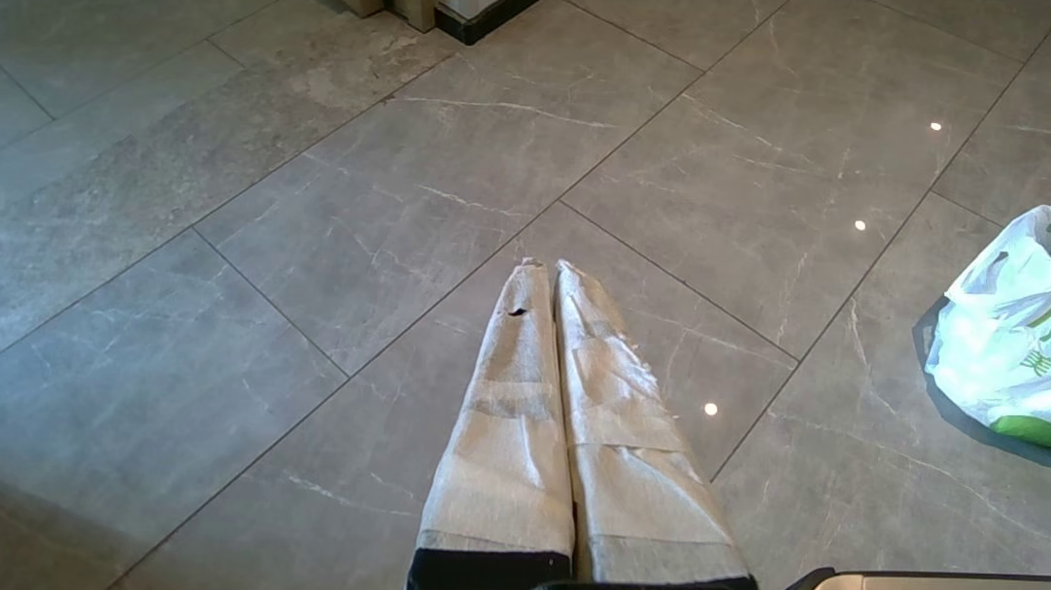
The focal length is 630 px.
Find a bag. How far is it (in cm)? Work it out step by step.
Pixel: (1033, 334)
Endpoints: (1017, 217), (1017, 439)
Size in the image = 439 - 217 = 222 px
Actual size ≈ 25.7 cm
Distance = focal length · actual size / size in the image = 630 · 25.7 / 222 = 72.9 cm
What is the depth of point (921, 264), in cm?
89.8
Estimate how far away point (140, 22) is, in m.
1.242
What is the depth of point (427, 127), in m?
1.063
